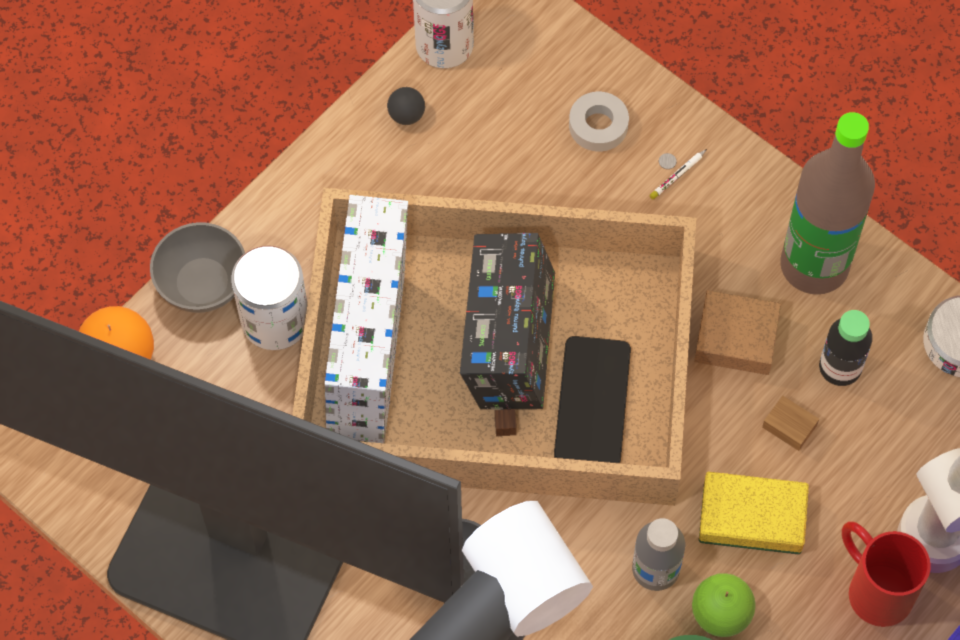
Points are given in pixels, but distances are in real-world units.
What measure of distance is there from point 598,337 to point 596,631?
32.8 centimetres

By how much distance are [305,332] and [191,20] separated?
115.3 cm

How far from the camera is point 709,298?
2.535 meters

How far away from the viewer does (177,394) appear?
6.764ft

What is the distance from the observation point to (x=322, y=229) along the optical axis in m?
2.522

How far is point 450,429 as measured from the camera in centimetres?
250.2

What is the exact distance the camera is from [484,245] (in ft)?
8.170

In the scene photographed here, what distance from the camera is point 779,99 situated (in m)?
3.440

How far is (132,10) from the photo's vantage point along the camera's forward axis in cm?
350.9

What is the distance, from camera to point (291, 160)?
8.672 ft

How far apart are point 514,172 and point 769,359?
1.188 ft

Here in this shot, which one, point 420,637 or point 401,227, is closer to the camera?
point 420,637

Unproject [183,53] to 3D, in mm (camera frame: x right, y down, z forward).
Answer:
(-435, -391, 3477)

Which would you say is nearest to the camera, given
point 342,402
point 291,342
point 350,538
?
point 350,538

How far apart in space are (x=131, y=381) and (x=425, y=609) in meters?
0.486

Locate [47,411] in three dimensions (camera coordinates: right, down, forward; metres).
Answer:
(-0.412, 0.087, 2.258)

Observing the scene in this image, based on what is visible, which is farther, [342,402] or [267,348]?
[267,348]
